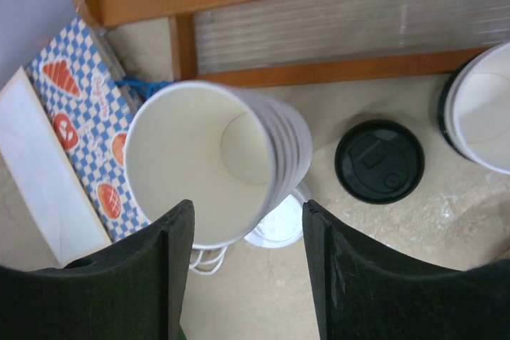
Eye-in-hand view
Looking at the front of a transparency of this image, is the white lid at (278, 224) on the right or left of the loose black lid at (379, 160)? Left.
To narrow the gap between the white lid at (278, 224) and the loose black lid at (379, 160) by nudging only the loose black lid at (379, 160), which side of the loose black lid at (379, 160) do you touch, left or right, in the camera's view? Right.
In normalised coordinates running from -1 at the left edge to +1 at the right edge, is the open dark-sided cup at (494, 100)'s horizontal coordinate negative or positive? Positive.
If the open dark-sided cup at (494, 100) were nudged away from the picture's centre line, which way would it travel, right or left? Right.
Using the usual image convention with the origin at the top-left corner, which has a greater row index: the loose black lid at (379, 160) or the open dark-sided cup at (494, 100)? The loose black lid.
